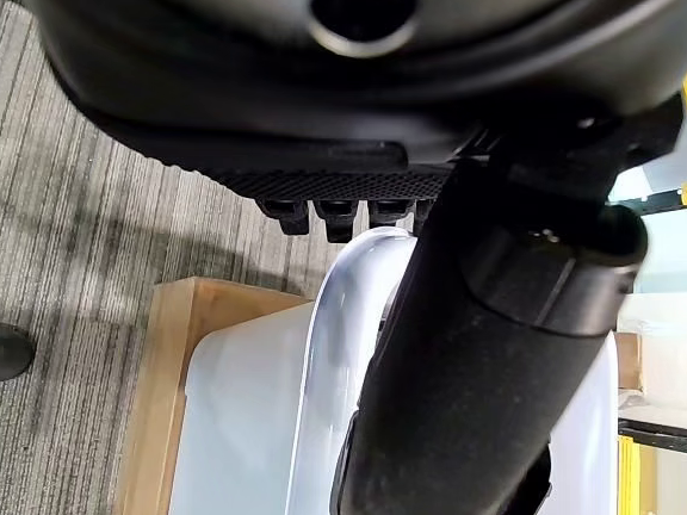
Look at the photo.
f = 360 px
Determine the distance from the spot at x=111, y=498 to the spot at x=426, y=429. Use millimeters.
Just about 567 millimeters.
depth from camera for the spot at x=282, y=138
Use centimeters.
Looks like 6.3 centimeters.
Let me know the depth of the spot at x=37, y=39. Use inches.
That's 18.6 inches.
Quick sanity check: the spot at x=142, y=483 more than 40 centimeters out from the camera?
yep
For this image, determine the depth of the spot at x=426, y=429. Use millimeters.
It's about 80 millimeters away.
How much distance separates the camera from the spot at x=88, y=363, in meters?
About 0.471 meters from the camera.
